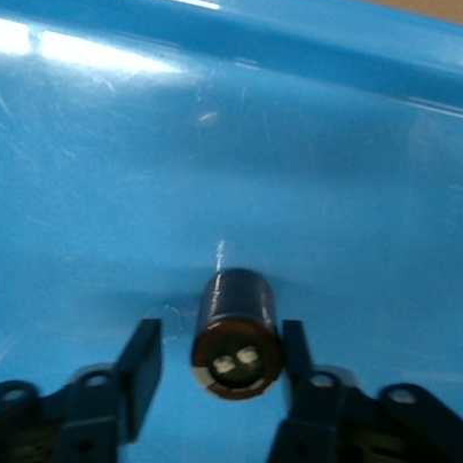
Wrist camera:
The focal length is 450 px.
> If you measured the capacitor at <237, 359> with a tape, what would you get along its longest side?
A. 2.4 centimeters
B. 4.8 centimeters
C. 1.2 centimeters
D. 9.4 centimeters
B
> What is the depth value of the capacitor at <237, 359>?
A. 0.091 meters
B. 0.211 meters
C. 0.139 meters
C
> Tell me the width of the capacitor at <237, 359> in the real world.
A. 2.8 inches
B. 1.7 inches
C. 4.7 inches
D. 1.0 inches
D
